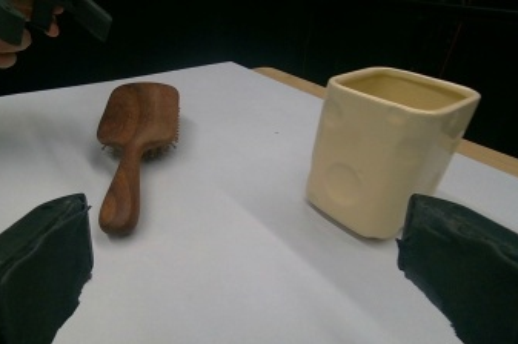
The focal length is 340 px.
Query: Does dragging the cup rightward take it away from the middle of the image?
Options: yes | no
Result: yes
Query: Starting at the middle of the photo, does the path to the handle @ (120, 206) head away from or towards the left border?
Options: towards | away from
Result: towards
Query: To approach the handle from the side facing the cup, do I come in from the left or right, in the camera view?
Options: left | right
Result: right
